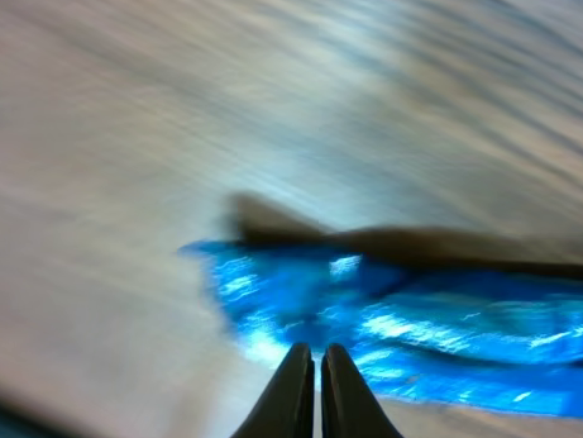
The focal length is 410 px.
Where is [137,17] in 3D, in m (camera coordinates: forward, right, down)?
(0.137, -0.051, -0.067)

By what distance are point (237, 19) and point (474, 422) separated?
0.198m

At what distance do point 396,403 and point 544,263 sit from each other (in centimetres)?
9.9

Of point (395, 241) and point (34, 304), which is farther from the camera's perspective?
point (34, 304)

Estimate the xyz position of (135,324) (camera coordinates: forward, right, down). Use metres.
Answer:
(0.217, -0.080, 0.055)

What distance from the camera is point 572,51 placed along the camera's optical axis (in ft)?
0.353

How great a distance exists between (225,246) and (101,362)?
0.130 meters

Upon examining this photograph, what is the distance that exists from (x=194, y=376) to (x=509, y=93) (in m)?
0.202

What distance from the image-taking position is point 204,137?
0.152 m

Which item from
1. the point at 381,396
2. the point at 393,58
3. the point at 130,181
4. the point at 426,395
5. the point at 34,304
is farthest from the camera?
the point at 34,304

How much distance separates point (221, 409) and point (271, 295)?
11.6 centimetres

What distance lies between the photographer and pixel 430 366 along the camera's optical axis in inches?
5.70

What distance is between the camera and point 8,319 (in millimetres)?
246

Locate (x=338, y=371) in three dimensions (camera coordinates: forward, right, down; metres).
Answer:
(0.076, 0.009, 0.028)

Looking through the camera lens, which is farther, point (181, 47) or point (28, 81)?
point (28, 81)

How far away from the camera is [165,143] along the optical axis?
158 mm

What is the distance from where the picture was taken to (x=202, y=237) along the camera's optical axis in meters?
0.176

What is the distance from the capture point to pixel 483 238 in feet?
0.466

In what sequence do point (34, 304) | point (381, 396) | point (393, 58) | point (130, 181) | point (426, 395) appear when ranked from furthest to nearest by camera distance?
point (34, 304)
point (381, 396)
point (130, 181)
point (426, 395)
point (393, 58)

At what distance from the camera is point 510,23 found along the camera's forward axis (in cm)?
10.9

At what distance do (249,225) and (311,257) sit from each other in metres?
0.030

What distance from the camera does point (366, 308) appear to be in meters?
0.145
